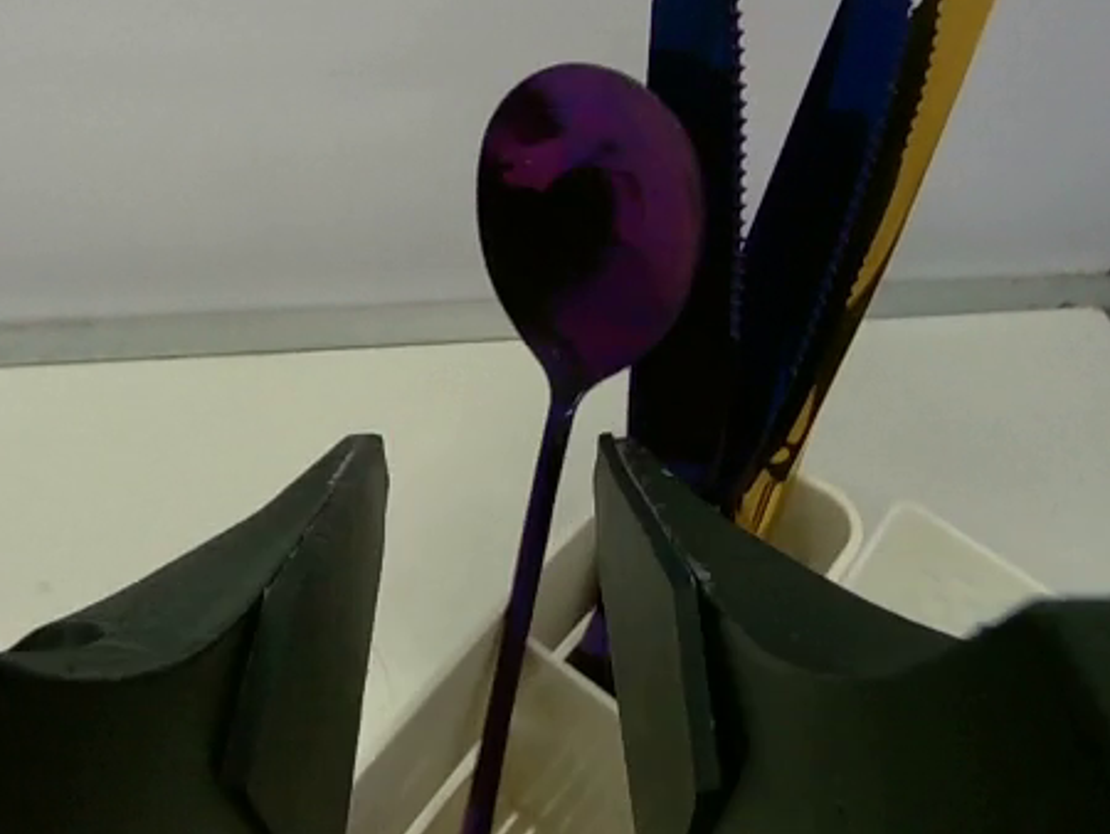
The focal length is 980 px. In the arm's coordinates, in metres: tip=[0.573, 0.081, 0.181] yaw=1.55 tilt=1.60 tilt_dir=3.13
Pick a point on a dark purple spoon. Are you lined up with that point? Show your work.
Dark purple spoon: at (588, 178)
Spot straight below the gripper: (440, 804)
Error right in the image ≈ 0.012 m
Error up in the image ≈ 0.029 m
Image right, in the arm's axes = (cos(yaw), sin(yaw)) = (cos(1.55), sin(1.55)) = (0.021, 1.000)
Image up, in the arm's axes = (-sin(yaw), cos(yaw)) = (-1.000, 0.021)
Move = error right × image right + error up × image up = 0.012 × (0.021, 1.000) + 0.029 × (-1.000, 0.021) = (-0.029, 0.013) m
Target = tip + move = (0.573, 0.081) + (-0.029, 0.013) = (0.544, 0.094) m
Distance to move = √((-0.029)² + 0.013²) = 0.032 m
Lined up (within 0.02 m)? 0.032 ≥ 0.02, so no
